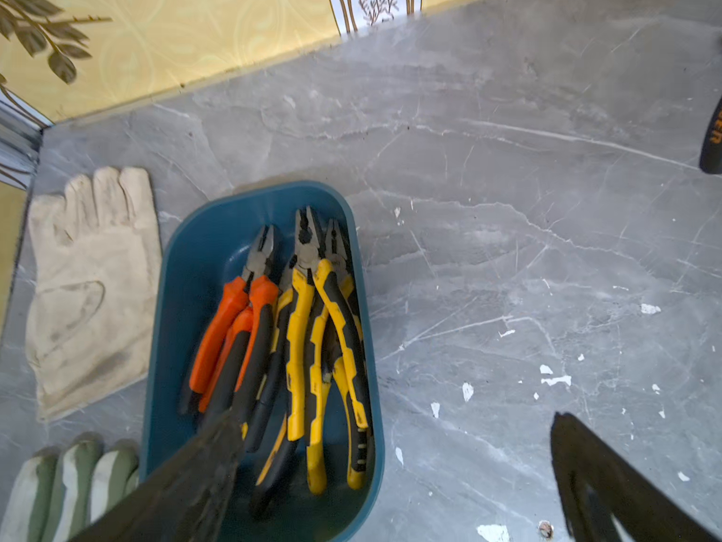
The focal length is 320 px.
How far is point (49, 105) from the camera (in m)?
0.431
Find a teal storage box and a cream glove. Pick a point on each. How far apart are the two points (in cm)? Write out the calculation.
Teal storage box: pixel (204, 261), depth ≈ 29.6 cm
Cream glove: pixel (94, 229), depth ≈ 35.0 cm
Gap across the image ≈ 15.8 cm
Depth gap = 35.0 − 29.6 = 5.4 cm
Total distance = √(gap across the image² + depth gap²) = √(15.8² + 5.4²) = 16.7 cm
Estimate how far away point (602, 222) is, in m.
0.294
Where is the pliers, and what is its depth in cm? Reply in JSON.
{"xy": [242, 323], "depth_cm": 26.3}
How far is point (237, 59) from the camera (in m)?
0.442
